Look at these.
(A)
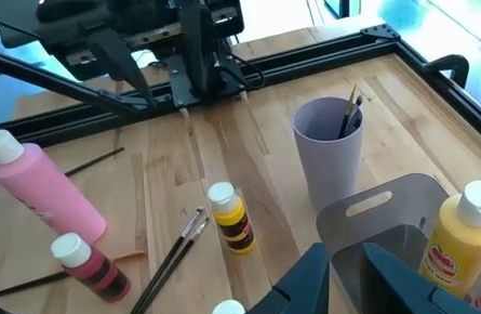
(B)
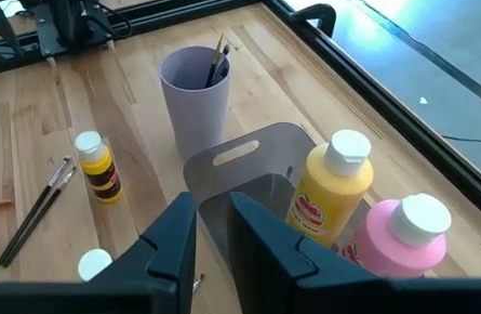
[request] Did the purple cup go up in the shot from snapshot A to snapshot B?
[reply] yes
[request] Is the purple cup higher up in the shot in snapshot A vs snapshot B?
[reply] no
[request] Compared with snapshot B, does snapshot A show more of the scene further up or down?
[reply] up
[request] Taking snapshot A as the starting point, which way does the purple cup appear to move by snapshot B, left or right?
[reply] left
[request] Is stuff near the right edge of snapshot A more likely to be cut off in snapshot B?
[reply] no
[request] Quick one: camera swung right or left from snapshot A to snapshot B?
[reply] right
